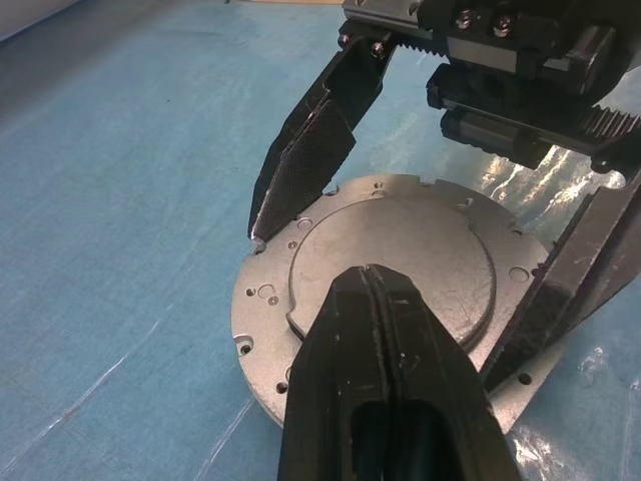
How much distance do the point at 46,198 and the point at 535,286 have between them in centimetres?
26.4

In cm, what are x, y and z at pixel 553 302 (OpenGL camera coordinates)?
(4.9, -1.2, -8.3)

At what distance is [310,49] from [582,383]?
28.3 cm

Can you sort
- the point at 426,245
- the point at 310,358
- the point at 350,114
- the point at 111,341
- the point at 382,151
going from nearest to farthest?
the point at 310,358
the point at 426,245
the point at 350,114
the point at 111,341
the point at 382,151

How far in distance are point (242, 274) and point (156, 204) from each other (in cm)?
11.7

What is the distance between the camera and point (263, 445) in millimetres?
129

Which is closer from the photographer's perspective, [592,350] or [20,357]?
[592,350]

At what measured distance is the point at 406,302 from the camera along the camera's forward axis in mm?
76

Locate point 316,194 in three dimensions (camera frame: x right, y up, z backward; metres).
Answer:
(-0.003, 0.017, -0.140)

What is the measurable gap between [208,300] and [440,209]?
105 millimetres

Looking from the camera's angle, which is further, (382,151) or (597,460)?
(382,151)

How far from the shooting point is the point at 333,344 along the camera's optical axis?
0.067 metres

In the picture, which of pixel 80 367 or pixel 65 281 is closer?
pixel 80 367

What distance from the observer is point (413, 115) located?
0.758 ft

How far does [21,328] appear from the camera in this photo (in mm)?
175

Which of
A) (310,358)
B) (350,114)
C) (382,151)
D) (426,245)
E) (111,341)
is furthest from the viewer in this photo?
(382,151)

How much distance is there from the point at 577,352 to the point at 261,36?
0.327 m

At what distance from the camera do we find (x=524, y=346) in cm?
8.5

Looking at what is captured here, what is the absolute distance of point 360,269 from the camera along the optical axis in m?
0.096

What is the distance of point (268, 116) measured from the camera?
25.5 cm

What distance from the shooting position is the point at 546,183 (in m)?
0.185

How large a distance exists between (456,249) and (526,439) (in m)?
0.066

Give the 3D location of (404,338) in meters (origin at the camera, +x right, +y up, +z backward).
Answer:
(0.013, -0.016, -0.066)
